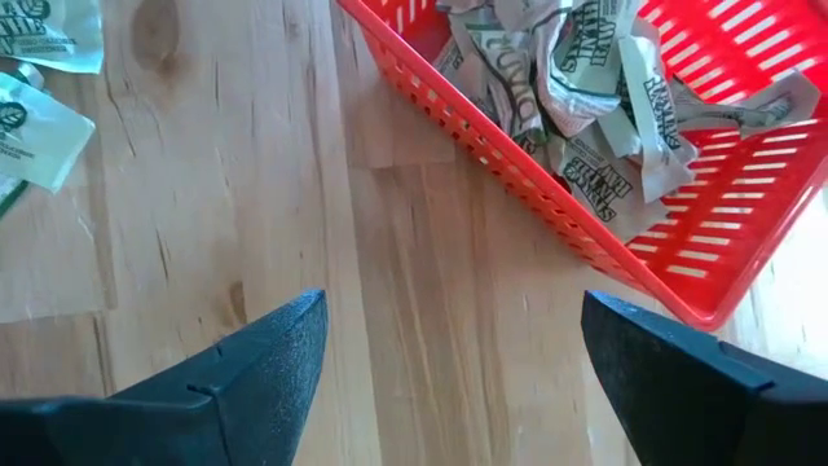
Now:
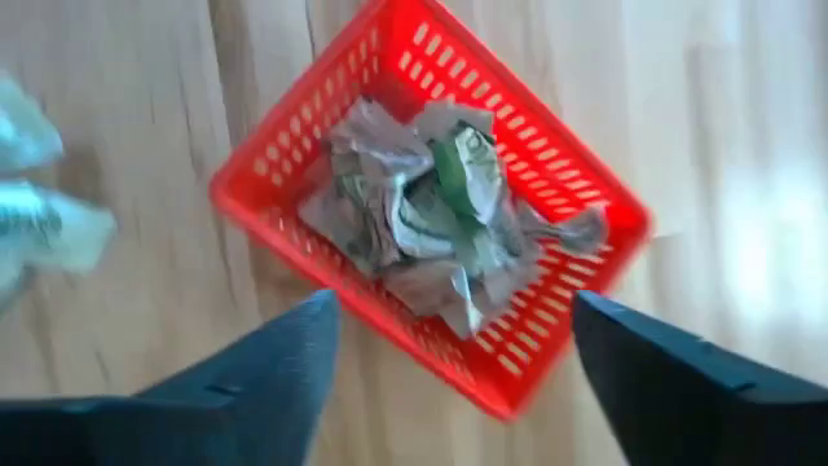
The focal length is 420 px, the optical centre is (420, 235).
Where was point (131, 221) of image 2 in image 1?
[209, 89]
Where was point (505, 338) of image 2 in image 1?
[670, 244]
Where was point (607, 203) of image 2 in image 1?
[814, 65]
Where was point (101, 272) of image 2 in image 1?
[170, 147]
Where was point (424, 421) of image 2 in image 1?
[548, 367]
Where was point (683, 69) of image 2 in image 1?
out of view
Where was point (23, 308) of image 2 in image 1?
[79, 183]
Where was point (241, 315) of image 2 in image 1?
[329, 212]
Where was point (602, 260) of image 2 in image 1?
[809, 135]
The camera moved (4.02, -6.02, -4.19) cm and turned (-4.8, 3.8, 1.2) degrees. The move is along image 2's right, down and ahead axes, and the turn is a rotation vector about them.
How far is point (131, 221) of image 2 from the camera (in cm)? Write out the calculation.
Same point in image 1: (209, 89)
Lens distortion: small
Without the rotation = (209, 89) rotated by (4.8, -3.8, -1.2) degrees = (161, 47)
Shift in y = 47 − 221 = -174 px
Pixels from centre = 47 − 235 = -188 px
Depth = (focal length × move down − pixels from centre × move ahead) / shift = (420 × (-6.02) − (-188) × (-4.19)) / (-174) = (-2528.4 − 787.72) / (-174) = -3316.12 / (-174) = 19.1 cm
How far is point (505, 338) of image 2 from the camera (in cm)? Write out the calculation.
Same point in image 1: (670, 244)
Lens distortion: small
Without the rotation = (670, 244) rotated by (4.8, -3.8, -1.2) degrees = (634, 204)
Shift in y = 204 − 338 = -134 px
Pixels from centre = 204 − 235 = -31 px
Depth = (focal length × move down − pixels from centre × move ahead) / shift = (420 × (-6.02) − (-31) × (-4.19)) / (-134) = (-2528.4 − 129.89) / (-134) = -2658.29 / (-134) = 19.8 cm
